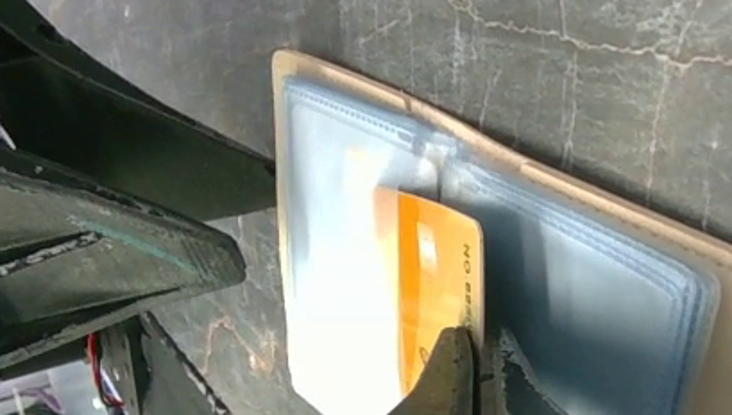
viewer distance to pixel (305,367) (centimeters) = 23.1
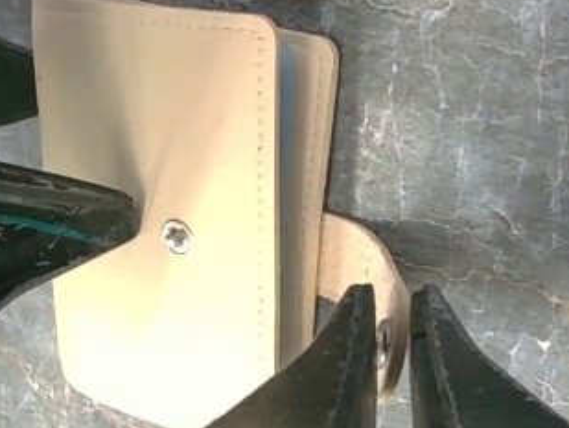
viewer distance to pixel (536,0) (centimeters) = 15.2
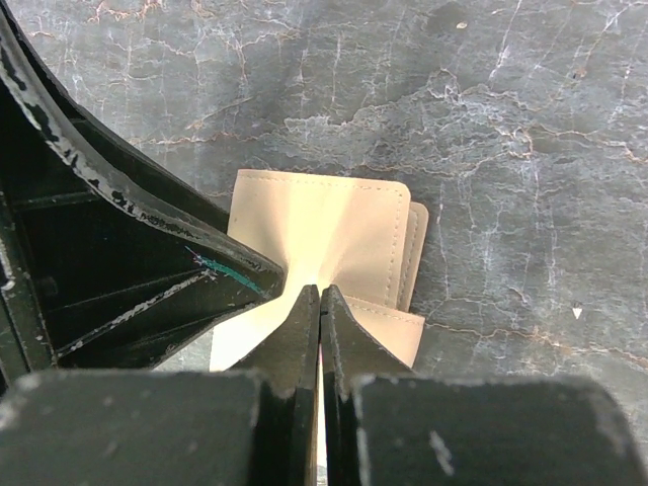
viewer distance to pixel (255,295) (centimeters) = 15.6
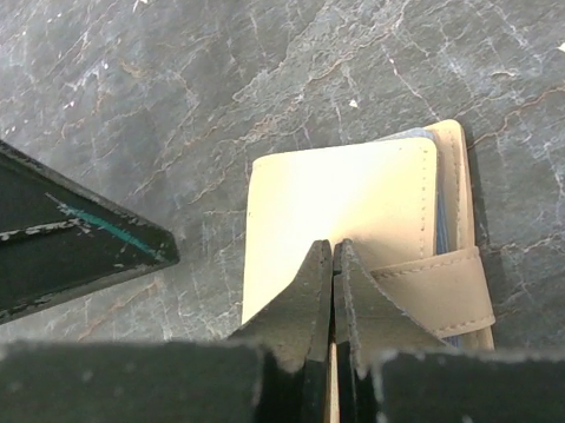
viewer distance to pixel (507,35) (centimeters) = 14.8
